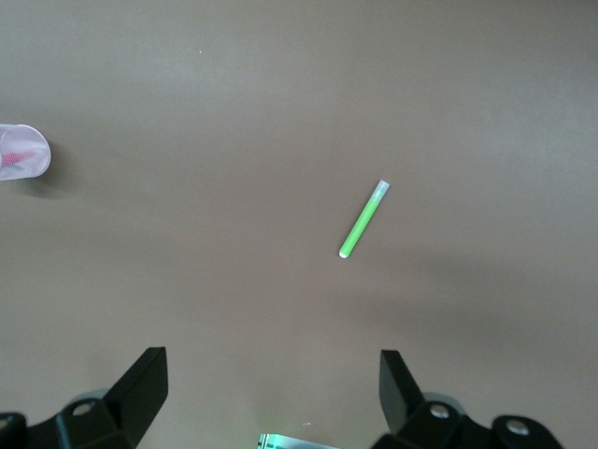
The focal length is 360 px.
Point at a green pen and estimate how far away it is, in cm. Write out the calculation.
Pixel: (383, 186)
Opposite edges: (342, 256), (385, 182)
Span in the image = sqrt((385 - 342)**2 + (256 - 182)**2) = 86 px
True span ~ 13.2 cm
Distance = focal length * true span / span in the image = 360 * 13.2 / 86 = 55.3 cm
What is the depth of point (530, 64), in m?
0.49
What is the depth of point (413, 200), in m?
0.55
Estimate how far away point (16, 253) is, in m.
0.62
